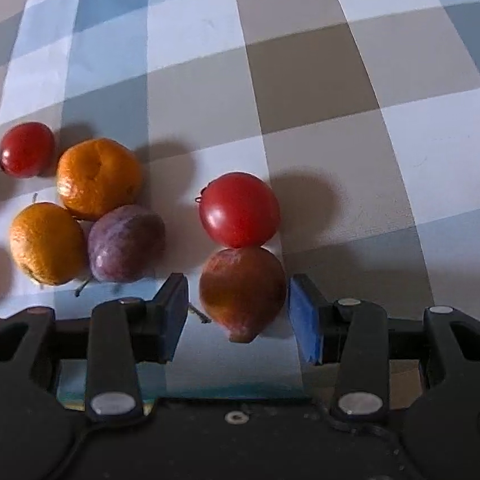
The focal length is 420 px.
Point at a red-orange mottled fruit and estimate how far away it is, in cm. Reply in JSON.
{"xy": [243, 290], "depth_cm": 15.7}
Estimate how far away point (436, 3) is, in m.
0.22
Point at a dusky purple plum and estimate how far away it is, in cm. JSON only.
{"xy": [127, 242], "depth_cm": 18.0}
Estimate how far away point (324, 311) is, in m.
0.10
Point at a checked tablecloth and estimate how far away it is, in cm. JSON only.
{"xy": [398, 36], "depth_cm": 22.1}
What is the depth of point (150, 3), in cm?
28.1
